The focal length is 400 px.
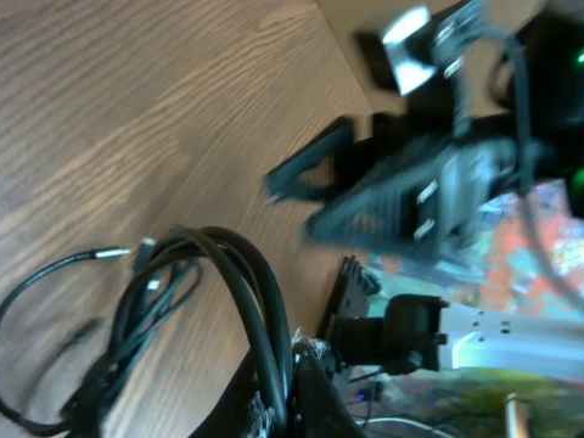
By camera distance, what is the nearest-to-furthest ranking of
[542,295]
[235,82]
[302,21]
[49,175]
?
1. [49,175]
2. [235,82]
3. [302,21]
4. [542,295]

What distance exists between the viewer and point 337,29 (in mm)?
825

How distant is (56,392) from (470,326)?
40.4 centimetres

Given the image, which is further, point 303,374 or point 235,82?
point 235,82

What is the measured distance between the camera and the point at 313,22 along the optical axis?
2.524 ft

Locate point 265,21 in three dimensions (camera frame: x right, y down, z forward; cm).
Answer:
(-4.3, -31.9, 63.6)

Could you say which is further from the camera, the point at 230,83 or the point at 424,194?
the point at 230,83

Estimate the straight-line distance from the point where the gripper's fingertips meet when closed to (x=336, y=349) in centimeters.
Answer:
44.6

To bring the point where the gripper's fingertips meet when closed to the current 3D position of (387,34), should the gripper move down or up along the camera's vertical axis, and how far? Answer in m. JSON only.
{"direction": "up", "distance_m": 0.131}

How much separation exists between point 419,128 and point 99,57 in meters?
0.320

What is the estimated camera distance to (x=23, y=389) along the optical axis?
27.7 centimetres

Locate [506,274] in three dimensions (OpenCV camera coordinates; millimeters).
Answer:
(599, 155, 1105)

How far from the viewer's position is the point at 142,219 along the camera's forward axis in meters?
0.383

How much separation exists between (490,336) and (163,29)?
50.5cm

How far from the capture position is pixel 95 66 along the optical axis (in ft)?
1.244

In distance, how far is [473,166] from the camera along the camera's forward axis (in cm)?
21.1

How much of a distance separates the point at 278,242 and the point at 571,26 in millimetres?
392

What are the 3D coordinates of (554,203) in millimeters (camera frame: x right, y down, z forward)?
(611, -35, 923)

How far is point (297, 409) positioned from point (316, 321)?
20.35 inches

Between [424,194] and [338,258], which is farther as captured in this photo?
[338,258]

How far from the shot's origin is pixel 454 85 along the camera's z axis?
0.712 ft

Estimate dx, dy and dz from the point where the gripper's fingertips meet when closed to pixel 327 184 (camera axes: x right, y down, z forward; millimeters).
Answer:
(27, -58, 182)

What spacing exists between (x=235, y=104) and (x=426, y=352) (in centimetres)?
38.9

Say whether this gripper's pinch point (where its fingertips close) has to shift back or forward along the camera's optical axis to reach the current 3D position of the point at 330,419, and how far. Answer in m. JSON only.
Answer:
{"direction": "back", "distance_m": 0.036}

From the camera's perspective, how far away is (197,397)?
0.388 m

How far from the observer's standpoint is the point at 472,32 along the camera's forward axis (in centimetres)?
21.3

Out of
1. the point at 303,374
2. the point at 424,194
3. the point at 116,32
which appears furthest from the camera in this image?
the point at 116,32
